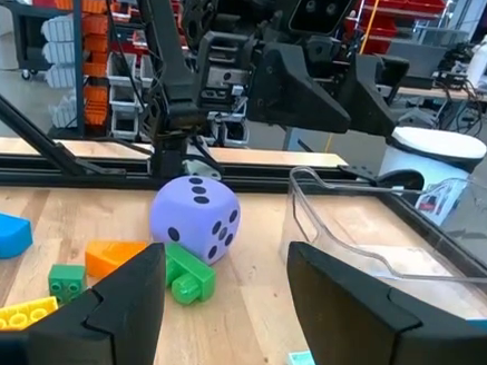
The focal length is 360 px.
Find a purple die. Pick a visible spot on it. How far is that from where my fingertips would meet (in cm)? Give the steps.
Where the fingertips would meet: at (226, 256), depth ≈ 10.9 cm
Purple die: at (195, 204), depth ≈ 38.0 cm
Forward = object depth - fingertip depth = 38.0 - 10.9 = 27.1 cm
Right of the fingertips ≈ -0.6 cm
Down from the fingertips ≈ -0.8 cm
Total distance = √(forward² + right² + down²) = √(27.1² + (-0.6)² + (-0.8)²) = 27.1 cm
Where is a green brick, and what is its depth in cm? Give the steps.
Position in the image: (67, 275)
Edges: (49, 284), (85, 284)
Span in pixels = 85 - 49 = 36 px
Real span ≈ 3.2 cm
Depth = focal length × real span / span in pixels = 360 × 3.2 / 36 = 32.0 cm
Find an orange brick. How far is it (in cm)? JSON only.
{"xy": [108, 254], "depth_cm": 36.8}
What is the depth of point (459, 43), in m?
2.476
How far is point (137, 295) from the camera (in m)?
0.071
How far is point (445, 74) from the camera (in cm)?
233.3
